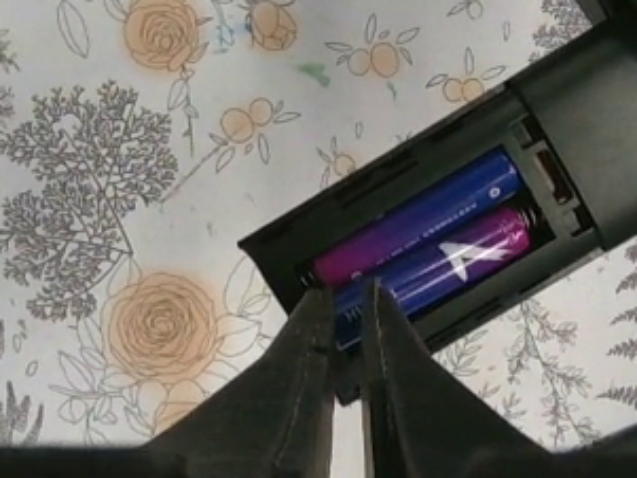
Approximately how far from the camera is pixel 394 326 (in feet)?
0.41

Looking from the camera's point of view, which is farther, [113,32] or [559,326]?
[559,326]

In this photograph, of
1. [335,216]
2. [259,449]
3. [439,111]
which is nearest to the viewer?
[259,449]

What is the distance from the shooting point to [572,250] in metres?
0.16

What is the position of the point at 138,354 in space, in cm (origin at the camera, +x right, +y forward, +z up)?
(-6.4, 30.2, -4.1)

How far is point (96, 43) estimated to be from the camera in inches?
11.55

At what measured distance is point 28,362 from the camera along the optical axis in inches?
11.64

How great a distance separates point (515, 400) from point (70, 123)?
0.647 ft

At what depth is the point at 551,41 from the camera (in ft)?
1.06

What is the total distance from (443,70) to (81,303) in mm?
158

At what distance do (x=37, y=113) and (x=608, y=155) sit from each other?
0.21 meters

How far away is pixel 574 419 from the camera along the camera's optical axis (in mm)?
332

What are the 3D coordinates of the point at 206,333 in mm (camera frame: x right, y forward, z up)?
(-40, 305, -34)

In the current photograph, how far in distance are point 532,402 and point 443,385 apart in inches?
9.65

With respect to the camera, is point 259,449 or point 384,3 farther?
point 384,3

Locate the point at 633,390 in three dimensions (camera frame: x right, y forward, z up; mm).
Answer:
(129, 336, -62)

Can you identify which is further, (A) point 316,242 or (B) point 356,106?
(B) point 356,106

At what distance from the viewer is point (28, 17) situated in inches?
11.38

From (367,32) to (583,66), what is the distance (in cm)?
16.8

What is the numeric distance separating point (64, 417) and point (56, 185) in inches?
3.22

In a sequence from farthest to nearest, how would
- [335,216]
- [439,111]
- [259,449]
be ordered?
[439,111] → [335,216] → [259,449]

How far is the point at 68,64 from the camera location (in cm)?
29.2

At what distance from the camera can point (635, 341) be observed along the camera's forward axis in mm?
335
